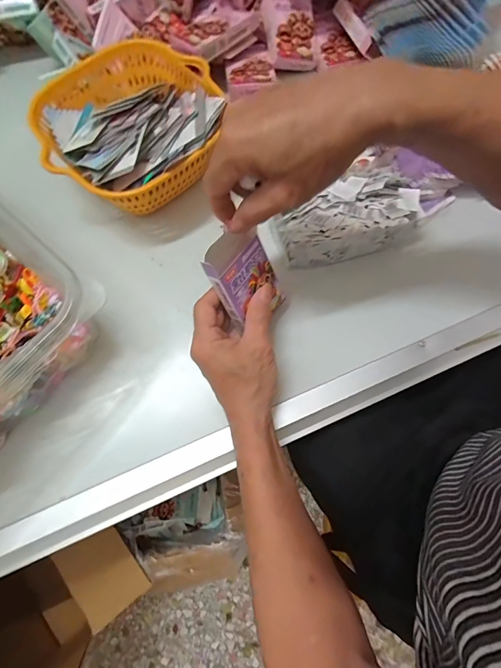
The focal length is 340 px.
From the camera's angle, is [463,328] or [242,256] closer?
[242,256]

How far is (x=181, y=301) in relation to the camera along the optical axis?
1.300ft

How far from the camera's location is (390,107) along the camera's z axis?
0.196m

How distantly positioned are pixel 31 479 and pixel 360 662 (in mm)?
341

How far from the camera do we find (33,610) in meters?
0.847

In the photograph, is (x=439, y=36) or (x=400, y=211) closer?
(x=400, y=211)

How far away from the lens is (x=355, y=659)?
0.247 metres

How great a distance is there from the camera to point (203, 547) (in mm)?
674

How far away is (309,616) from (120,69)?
62.3 cm

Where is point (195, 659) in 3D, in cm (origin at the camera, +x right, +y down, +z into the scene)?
(-13.9, 81.5, 84.4)

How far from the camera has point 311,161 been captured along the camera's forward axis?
0.212 meters

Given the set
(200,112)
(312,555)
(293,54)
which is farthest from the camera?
(293,54)

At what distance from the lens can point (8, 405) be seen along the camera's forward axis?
1.027ft

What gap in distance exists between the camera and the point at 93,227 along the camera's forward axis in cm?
42.4

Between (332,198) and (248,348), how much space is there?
207 mm

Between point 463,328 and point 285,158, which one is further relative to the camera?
point 463,328

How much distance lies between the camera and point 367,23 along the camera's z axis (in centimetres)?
47.2

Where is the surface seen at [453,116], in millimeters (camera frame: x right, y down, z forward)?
(122, -131, 203)

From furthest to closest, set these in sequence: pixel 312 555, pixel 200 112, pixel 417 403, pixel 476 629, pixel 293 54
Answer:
pixel 293 54 → pixel 417 403 → pixel 200 112 → pixel 312 555 → pixel 476 629

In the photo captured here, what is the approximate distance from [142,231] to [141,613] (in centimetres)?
96.5

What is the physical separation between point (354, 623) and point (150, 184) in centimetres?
44.1

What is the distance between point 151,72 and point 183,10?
15.2cm

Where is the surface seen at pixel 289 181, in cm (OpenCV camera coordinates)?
(2.6, -10.1, 22.5)
